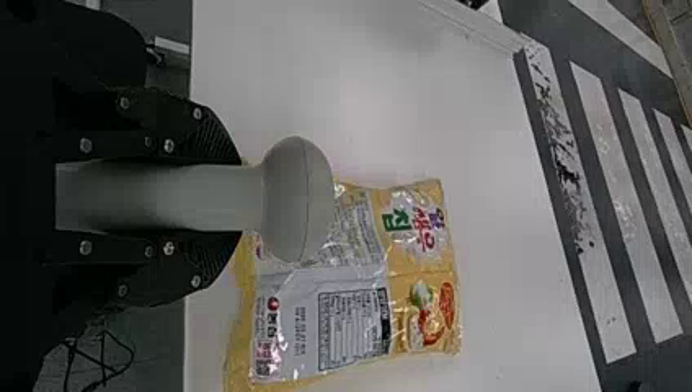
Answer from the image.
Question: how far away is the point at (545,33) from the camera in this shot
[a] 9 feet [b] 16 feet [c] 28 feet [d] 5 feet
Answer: [a]

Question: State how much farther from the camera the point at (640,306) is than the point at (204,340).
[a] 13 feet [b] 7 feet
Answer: [b]

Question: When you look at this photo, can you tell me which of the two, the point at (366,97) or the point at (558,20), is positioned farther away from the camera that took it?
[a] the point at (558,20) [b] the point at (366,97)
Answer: [a]

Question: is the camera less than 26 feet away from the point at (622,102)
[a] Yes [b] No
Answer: [a]

